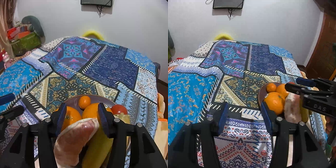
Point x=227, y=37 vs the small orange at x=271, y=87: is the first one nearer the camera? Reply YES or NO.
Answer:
NO.
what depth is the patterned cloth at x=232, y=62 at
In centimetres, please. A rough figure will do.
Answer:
About 33 centimeters.
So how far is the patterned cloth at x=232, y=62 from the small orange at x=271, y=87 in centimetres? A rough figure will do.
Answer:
About 20 centimeters.
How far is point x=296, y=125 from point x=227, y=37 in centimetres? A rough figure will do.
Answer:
About 122 centimeters.
